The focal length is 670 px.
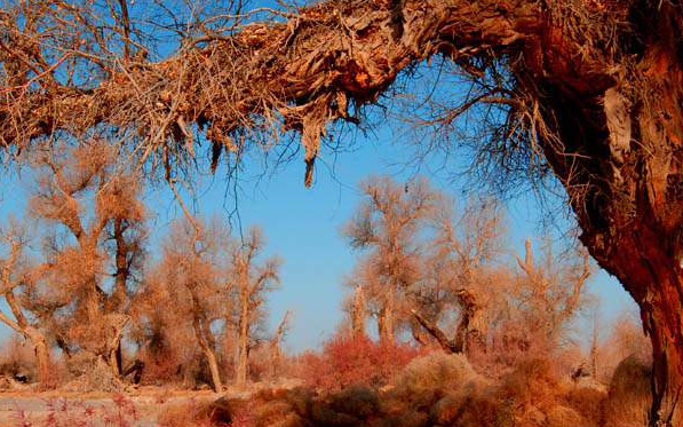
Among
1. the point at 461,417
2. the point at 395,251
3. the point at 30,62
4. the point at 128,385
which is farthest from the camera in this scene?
the point at 395,251

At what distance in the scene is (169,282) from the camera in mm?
33922

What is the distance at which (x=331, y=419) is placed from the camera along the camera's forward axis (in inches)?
565

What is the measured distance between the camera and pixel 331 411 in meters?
14.7

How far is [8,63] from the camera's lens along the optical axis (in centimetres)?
496

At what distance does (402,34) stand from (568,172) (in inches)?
77.3

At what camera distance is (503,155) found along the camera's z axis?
23.6 feet

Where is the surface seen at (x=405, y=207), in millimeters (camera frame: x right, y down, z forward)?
(3542, -316, 37215)

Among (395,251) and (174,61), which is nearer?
(174,61)

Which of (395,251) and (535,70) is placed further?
(395,251)

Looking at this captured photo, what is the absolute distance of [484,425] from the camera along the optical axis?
1251cm

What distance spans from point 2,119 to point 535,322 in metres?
30.3

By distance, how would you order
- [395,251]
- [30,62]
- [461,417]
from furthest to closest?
[395,251] → [461,417] → [30,62]

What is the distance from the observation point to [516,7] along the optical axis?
17.0 feet

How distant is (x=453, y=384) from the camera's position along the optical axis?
1610cm

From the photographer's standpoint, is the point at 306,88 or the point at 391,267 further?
the point at 391,267

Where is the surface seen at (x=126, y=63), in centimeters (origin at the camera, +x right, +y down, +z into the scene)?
(-153, -106, 478)

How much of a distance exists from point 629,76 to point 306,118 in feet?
8.60

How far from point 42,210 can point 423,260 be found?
19.8 meters

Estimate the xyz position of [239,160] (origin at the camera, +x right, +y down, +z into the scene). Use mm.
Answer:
(-749, -387, 4949)

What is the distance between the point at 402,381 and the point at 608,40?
44.9 feet

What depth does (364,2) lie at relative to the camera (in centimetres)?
513

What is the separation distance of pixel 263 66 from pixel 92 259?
28.5 metres
